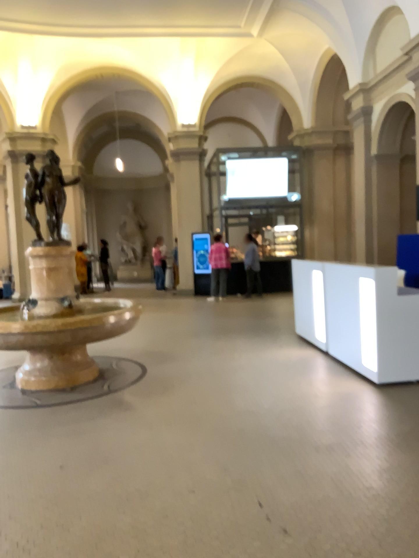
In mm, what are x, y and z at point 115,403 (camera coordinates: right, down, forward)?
(-878, 1169, 4367)

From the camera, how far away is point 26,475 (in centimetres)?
305

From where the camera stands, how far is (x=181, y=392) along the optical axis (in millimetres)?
4625

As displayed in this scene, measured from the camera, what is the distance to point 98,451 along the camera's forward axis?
3354 mm

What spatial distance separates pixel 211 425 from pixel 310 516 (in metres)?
1.41

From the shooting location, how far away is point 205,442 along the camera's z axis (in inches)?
136

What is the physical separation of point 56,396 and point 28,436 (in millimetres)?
854

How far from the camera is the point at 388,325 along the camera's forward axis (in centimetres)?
447

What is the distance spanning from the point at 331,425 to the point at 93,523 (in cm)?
197

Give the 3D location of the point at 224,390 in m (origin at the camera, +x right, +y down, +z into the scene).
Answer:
(0.14, 1.11, 4.64)

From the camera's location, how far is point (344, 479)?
2.83 m

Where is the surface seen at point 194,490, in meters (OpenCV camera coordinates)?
(-0.10, 1.26, 2.77)

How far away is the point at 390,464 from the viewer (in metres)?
3.01

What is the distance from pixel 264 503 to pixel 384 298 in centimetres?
251

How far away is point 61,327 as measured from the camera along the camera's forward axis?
471cm

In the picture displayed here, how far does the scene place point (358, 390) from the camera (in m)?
4.48
